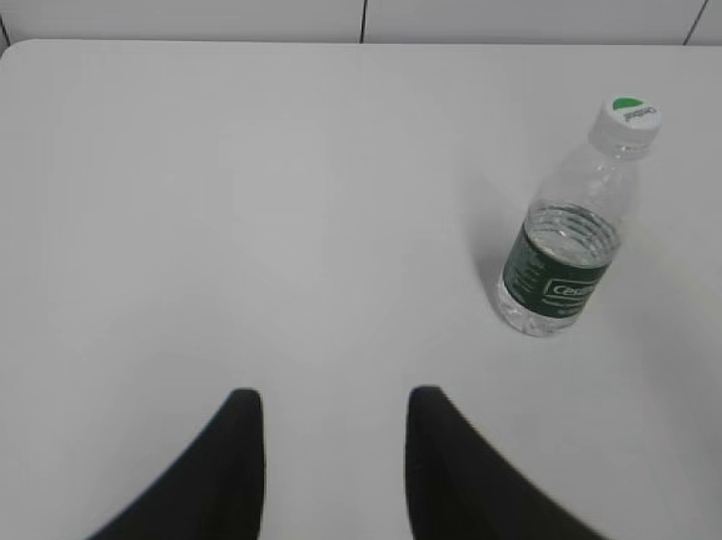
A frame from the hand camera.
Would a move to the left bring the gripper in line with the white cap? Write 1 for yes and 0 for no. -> 0
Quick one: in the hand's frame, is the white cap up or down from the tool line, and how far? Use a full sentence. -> The TCP, moving up or down in the tool frame to center on the white cap, needs to go 0.7 inches up.
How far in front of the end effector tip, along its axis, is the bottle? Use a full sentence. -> In the pointing direction, the distance still to close between the jaws and the bottle is 10.5 inches.
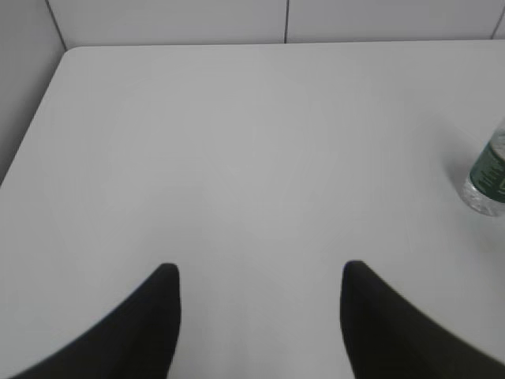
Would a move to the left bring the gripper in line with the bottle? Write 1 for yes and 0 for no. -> 0
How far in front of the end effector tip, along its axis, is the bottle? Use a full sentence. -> In the pointing direction, the distance still to close between the jaws and the bottle is 12.4 inches.
